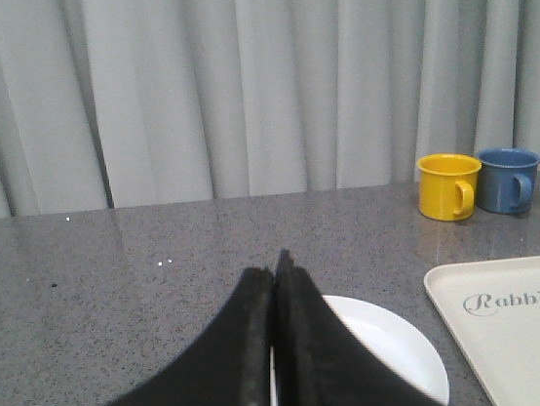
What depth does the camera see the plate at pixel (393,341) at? About 0.405 m from the camera.
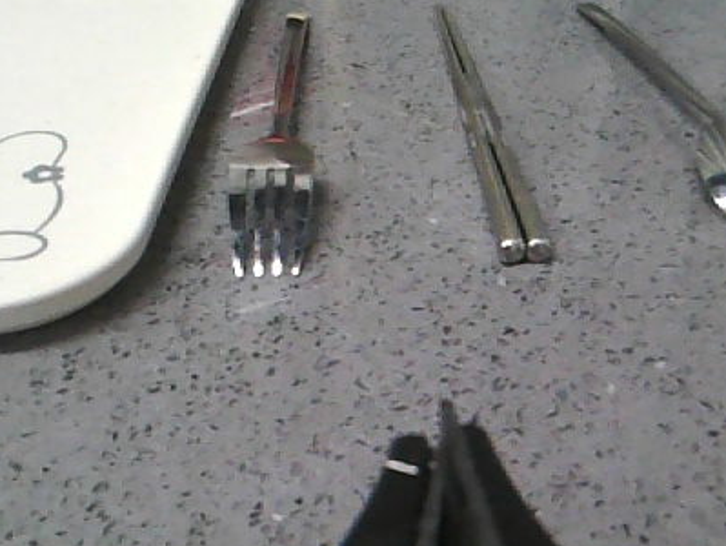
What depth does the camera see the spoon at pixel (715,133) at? About 0.283 m from the camera.
